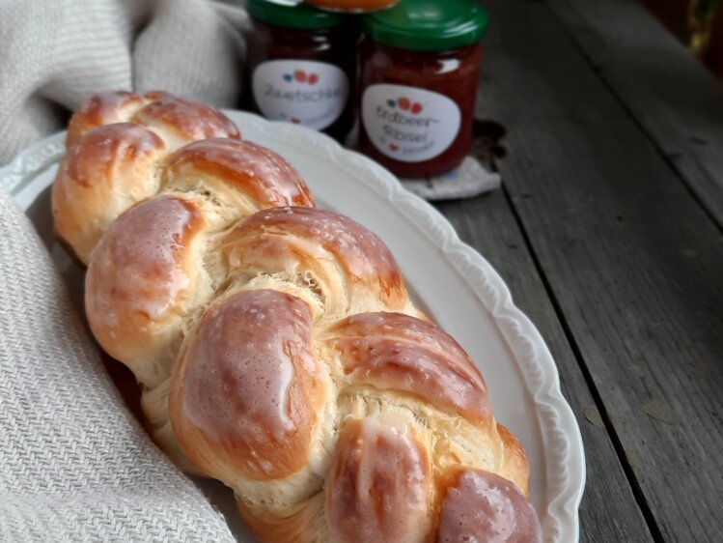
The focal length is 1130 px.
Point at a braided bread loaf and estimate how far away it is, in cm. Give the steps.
Pixel: (277, 340)
Edge pixels: (72, 120), (489, 541)
Apparent span = √((489 − 72)² + (541 − 120)²) = 593 px
True span ≈ 23.7 cm
Distance from the camera = focal length × true span / apparent span = 1130 × 23.7 / 593 = 45.2 cm
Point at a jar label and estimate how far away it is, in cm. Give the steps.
Pixel: (409, 122)
Edge pixels: (362, 109), (457, 133)
Apparent span = √((457 − 362)² + (133 − 109)²) = 98 px
True span ≈ 5.9 cm
Distance from the camera = focal length × true span / apparent span = 1130 × 5.9 / 98 = 68.0 cm
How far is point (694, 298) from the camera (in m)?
0.635
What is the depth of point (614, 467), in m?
0.528
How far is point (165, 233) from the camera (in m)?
0.489
